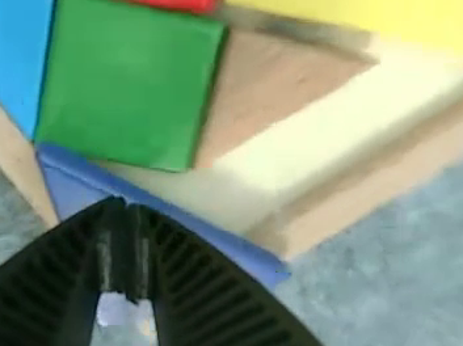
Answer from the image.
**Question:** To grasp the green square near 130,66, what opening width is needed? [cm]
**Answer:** 3.5 centimetres

